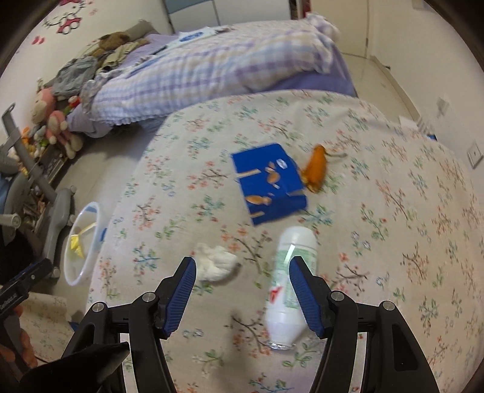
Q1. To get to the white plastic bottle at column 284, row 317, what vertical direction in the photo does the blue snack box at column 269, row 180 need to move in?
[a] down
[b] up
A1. [a]

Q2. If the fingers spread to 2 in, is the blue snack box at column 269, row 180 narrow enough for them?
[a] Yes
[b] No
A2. [b]

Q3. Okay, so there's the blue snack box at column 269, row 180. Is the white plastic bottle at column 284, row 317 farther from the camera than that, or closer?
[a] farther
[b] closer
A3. [b]

